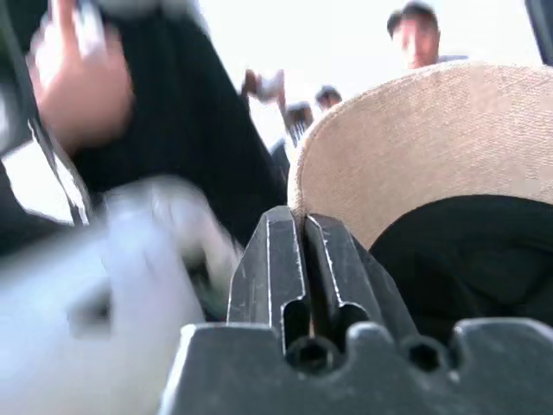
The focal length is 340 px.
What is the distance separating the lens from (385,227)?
0.614ft

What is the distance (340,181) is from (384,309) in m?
0.091

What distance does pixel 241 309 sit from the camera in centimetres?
6.2

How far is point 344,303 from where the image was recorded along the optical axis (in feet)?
0.199

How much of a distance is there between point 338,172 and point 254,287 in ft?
0.296

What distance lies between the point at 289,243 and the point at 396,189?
0.411 feet

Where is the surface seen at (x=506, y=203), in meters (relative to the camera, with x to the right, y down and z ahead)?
(0.127, -0.001, 0.182)

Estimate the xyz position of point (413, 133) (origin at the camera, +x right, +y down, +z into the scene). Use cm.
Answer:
(7.1, -3.6, 16.9)

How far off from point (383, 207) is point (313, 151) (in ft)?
0.235

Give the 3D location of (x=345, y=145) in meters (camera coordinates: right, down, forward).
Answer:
(0.032, -0.026, 0.147)

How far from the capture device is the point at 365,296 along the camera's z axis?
6.2cm

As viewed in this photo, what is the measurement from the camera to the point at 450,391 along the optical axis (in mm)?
44

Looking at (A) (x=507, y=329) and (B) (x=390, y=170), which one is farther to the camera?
(B) (x=390, y=170)

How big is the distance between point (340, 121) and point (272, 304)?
0.103 m

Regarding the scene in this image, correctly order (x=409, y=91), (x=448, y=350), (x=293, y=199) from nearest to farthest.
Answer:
(x=448, y=350) → (x=293, y=199) → (x=409, y=91)

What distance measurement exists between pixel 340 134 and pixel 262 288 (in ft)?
0.319

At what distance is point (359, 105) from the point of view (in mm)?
149

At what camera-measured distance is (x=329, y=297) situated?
0.064 meters

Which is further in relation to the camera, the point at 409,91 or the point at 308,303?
the point at 409,91

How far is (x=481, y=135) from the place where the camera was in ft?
0.570

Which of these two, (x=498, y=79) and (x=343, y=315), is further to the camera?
(x=498, y=79)

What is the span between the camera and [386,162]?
0.555 feet

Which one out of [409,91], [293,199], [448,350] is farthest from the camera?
[409,91]
